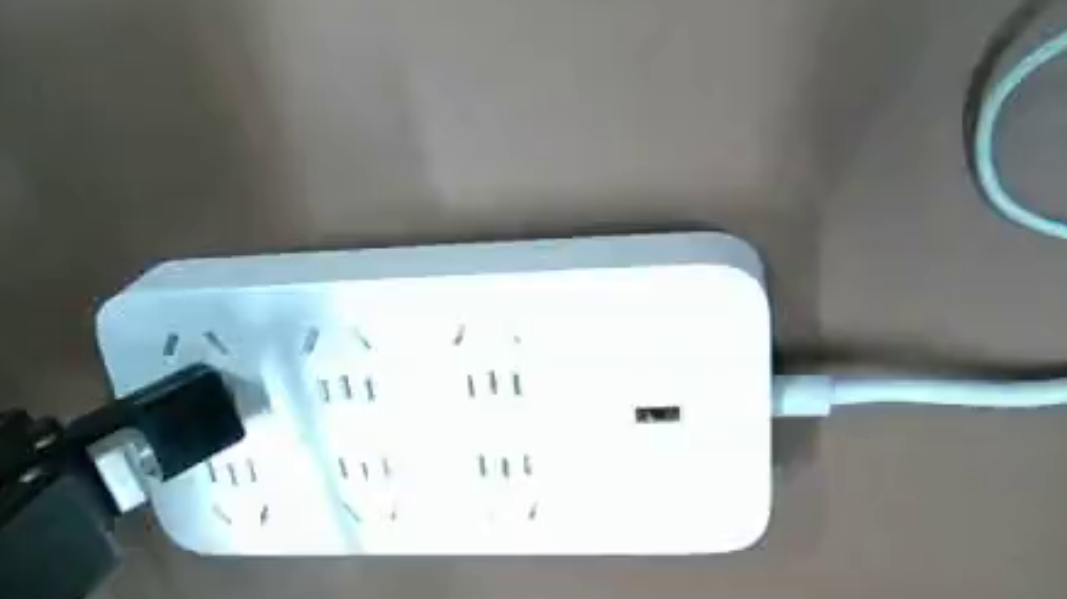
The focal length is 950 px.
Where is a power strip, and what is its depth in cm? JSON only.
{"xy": [515, 398], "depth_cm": 25.2}
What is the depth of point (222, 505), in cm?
27.8
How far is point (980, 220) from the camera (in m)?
0.25
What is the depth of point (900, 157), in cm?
24.4
